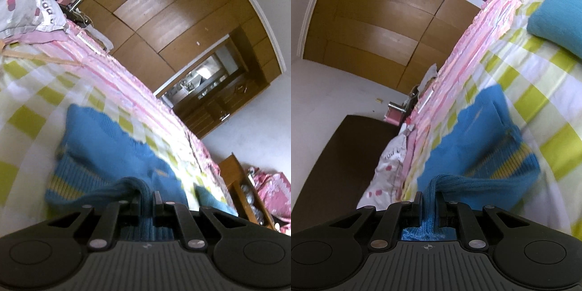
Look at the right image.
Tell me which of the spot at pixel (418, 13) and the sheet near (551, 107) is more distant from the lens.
The spot at pixel (418, 13) is further.

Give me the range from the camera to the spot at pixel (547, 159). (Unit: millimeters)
It's 181 mm away.

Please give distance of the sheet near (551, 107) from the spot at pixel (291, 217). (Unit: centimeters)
Roughly 135.4 cm.

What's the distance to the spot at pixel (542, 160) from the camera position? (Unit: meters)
The camera is 0.187 m from the spot at pixel (542, 160).

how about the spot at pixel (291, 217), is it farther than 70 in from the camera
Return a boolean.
false

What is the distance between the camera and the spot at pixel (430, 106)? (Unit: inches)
Close to 40.6 in.

